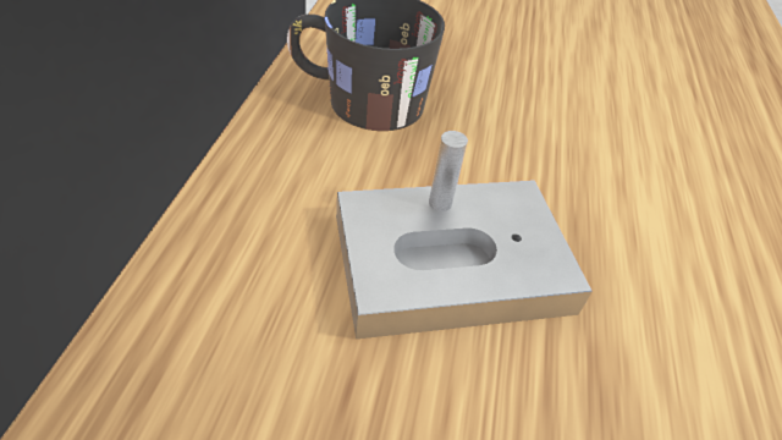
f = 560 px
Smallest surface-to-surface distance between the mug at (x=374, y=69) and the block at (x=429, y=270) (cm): 8.7
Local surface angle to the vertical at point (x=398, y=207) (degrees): 90
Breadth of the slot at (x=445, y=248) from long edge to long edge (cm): 2.9
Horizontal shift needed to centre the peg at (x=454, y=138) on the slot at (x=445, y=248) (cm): 3.8
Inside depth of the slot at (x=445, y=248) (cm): 1.4
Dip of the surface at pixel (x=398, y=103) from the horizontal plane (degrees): 85
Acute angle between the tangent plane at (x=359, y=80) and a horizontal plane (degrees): 86
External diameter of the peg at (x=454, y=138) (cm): 1.5
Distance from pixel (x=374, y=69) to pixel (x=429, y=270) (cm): 15.9
